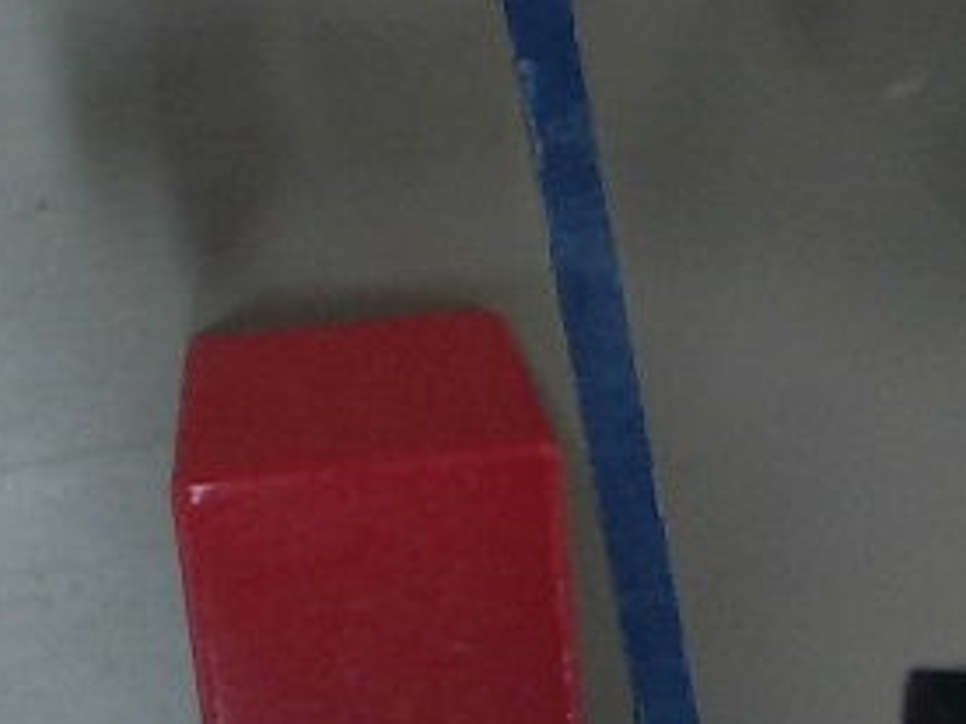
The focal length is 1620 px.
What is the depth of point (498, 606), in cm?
20.3
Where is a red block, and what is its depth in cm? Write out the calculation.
Pixel: (372, 526)
Endpoints: (185, 576), (564, 540)
Size in pixels = sqrt((564 - 185)^2 + (576 - 540)^2) = 381 px
True size ≈ 4.8 cm
Distance = focal length * true size / size in pixels = 1620 * 4.8 / 381 = 20.4 cm
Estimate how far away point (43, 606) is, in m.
0.259
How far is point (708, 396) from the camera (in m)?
0.251
